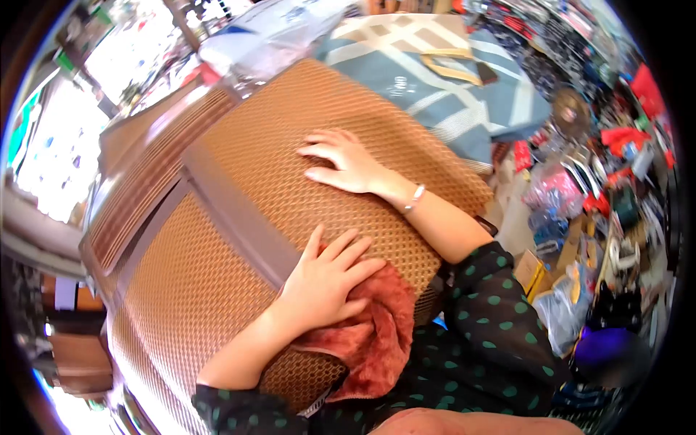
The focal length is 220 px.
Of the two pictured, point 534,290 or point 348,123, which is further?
point 534,290

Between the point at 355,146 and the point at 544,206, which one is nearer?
the point at 355,146

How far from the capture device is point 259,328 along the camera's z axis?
234 mm

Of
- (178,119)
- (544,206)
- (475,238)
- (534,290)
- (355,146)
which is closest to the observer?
(475,238)

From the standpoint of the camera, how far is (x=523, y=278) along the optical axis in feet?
2.968

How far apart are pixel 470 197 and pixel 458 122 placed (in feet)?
0.514

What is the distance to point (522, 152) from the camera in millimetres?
825

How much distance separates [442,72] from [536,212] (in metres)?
1.635

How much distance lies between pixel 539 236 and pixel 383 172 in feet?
5.985

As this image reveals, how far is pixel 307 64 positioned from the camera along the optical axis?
16.05 inches

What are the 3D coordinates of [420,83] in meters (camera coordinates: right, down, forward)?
(0.188, -0.326, 0.436)

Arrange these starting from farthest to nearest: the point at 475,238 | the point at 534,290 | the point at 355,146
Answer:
the point at 534,290 > the point at 355,146 > the point at 475,238

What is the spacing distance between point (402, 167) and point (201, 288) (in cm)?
40.9

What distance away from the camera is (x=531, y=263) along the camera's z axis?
93.2cm

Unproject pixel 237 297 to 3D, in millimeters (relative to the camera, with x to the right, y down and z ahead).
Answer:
(-161, 120, 303)

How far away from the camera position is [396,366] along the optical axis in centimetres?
22.3

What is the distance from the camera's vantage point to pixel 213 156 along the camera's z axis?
1.151 ft

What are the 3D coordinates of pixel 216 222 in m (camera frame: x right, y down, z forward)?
(-0.204, 0.005, 0.324)

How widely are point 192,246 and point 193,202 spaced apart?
0.089m

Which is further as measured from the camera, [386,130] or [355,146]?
[386,130]

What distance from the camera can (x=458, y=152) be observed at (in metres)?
0.368

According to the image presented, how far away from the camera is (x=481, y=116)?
14.25 inches

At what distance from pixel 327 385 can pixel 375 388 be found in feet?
0.418
